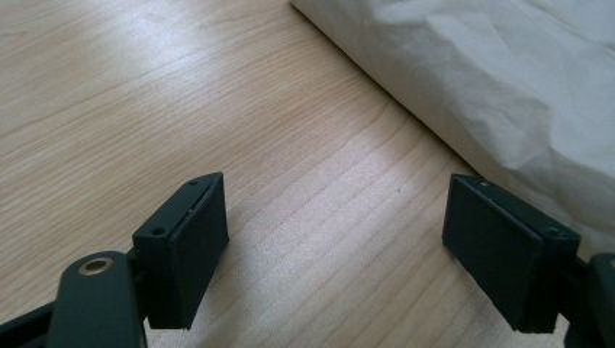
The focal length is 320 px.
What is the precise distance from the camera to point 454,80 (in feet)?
0.324

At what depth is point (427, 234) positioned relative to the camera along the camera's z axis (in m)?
0.101

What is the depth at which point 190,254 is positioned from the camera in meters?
0.069

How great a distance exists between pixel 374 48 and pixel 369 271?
80 millimetres

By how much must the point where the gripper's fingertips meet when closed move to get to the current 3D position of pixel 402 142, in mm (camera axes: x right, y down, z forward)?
(26, -19, 5)

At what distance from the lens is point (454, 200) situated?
0.085m

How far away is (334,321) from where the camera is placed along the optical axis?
9.0 centimetres

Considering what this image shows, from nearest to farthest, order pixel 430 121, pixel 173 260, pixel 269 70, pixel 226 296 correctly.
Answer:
pixel 173 260
pixel 226 296
pixel 430 121
pixel 269 70

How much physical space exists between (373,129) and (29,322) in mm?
108

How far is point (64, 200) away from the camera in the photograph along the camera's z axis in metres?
0.109

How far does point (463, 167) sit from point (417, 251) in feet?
0.127

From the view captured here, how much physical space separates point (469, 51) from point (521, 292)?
7.1 cm

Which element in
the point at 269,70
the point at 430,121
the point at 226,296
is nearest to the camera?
the point at 226,296

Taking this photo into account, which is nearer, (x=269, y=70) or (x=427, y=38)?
(x=427, y=38)

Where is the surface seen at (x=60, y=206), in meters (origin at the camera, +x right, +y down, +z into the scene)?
(-0.086, 0.011, 0.108)

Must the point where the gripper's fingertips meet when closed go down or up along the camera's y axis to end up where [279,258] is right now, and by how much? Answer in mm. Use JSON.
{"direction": "down", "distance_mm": 19}

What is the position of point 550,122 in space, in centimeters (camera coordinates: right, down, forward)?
(6.8, -1.5, 8.8)

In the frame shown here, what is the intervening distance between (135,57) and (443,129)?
137mm

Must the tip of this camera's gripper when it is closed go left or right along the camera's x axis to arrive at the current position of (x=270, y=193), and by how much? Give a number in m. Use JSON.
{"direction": "left", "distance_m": 0.022}

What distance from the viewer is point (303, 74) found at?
136 mm

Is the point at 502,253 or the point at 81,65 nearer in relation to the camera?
the point at 502,253

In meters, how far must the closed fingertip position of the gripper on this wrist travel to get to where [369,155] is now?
0.019

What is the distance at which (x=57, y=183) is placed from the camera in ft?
0.369

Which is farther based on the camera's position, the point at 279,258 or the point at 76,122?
the point at 76,122

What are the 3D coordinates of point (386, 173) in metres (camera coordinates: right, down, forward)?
(0.028, 0.000, 0.111)

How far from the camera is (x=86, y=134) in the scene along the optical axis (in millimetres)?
123

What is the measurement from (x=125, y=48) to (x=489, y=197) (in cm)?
16.3
